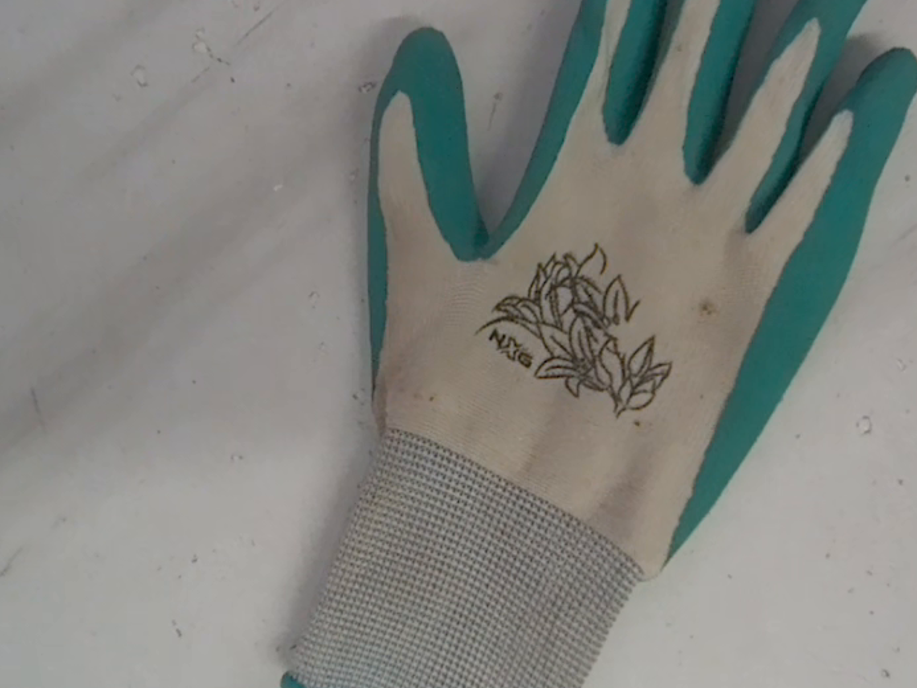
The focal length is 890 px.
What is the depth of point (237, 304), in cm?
24.5
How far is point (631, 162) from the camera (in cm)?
22.2
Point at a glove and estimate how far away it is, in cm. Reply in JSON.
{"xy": [564, 343], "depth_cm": 23.0}
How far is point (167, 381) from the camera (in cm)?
24.6
